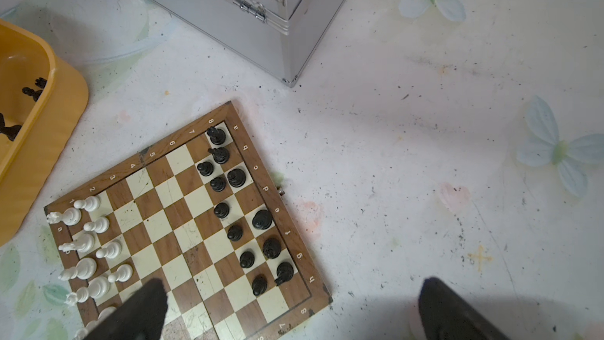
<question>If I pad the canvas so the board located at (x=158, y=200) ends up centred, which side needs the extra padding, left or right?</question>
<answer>Left</answer>
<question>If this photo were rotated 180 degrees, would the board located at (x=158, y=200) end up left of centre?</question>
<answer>No</answer>
